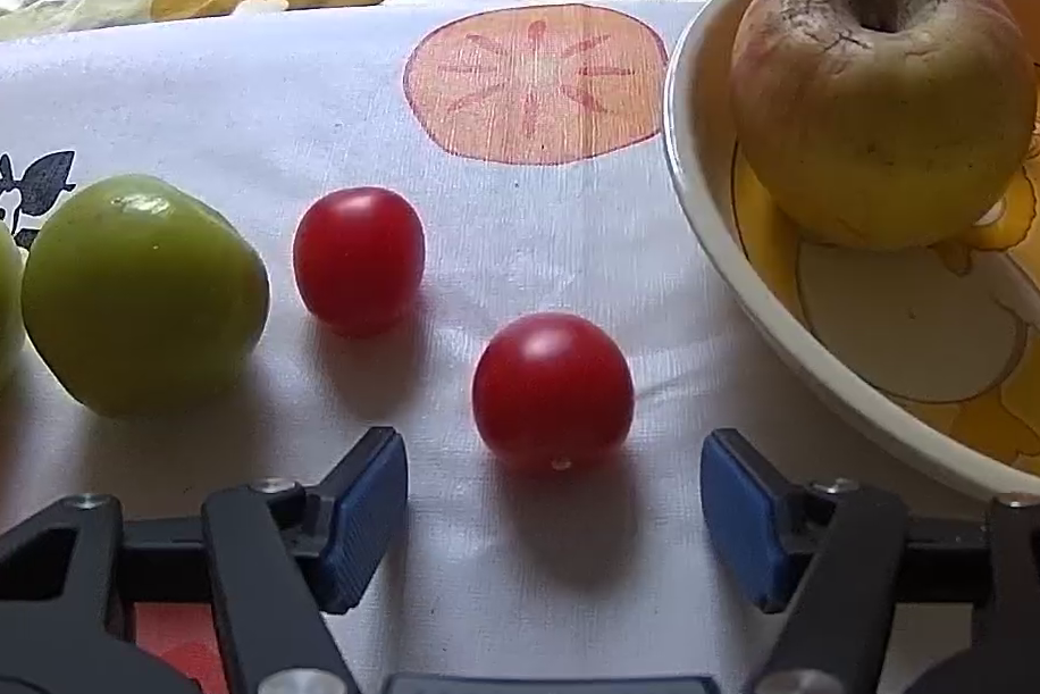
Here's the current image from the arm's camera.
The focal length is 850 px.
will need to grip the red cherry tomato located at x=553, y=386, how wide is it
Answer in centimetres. 3.1
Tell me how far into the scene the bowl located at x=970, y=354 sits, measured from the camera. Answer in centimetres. 17.9
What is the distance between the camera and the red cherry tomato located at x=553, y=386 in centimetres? 15.7
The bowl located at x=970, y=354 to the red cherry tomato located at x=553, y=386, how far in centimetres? 10.0
